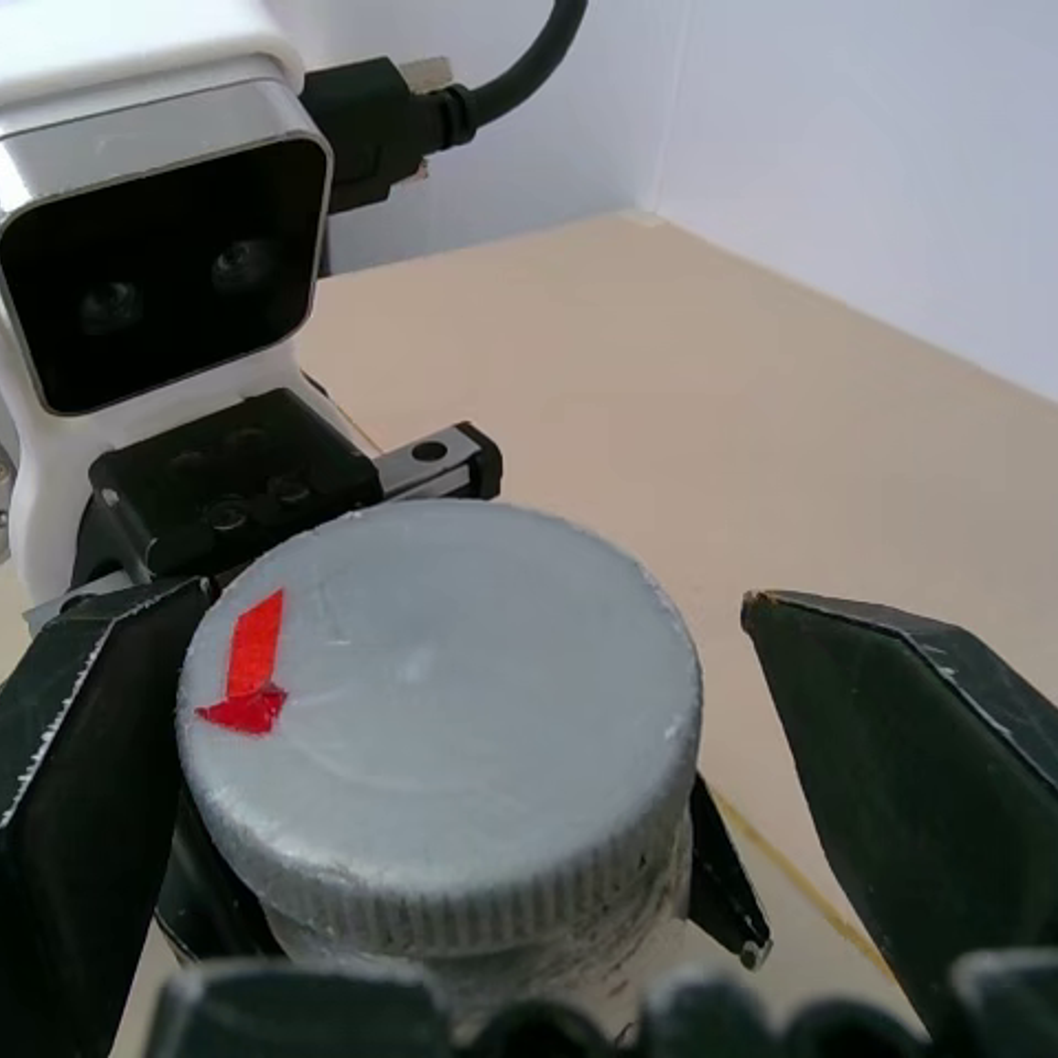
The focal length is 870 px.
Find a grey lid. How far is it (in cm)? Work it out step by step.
Location: (470, 772)
Opposite edges: (179, 727), (697, 727)
Span in the image = 697 - 179 = 518 px
Real span ≈ 4.6 cm
Distance from the camera = focal length · real span / span in the image = 870 · 4.6 / 518 = 7.7 cm
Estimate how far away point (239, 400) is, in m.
0.142
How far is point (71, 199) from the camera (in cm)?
9.2
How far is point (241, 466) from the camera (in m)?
0.131
